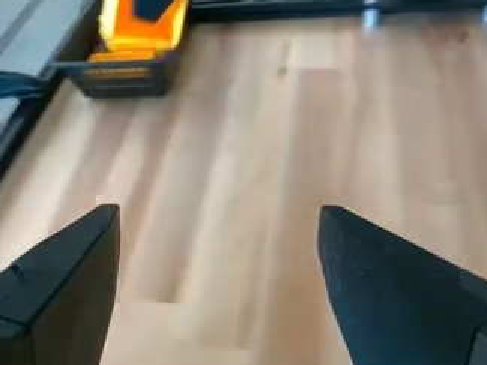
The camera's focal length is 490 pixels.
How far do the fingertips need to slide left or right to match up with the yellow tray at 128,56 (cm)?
left 6.4
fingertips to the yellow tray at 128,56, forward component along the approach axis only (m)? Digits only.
0.369
